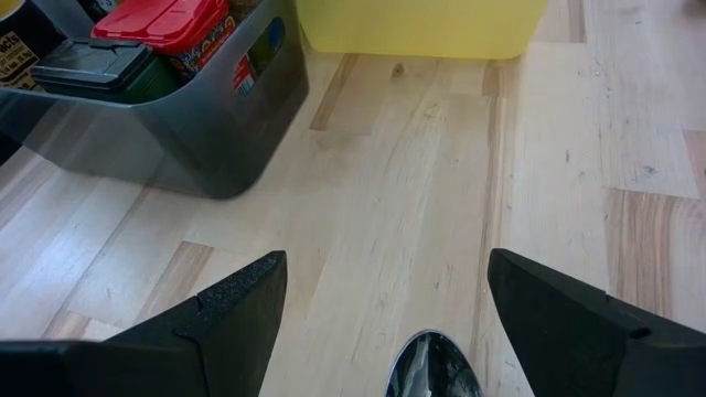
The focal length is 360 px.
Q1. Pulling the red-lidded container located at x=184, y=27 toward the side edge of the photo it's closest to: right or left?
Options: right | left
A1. left

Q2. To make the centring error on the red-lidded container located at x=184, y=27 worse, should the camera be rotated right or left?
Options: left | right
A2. right

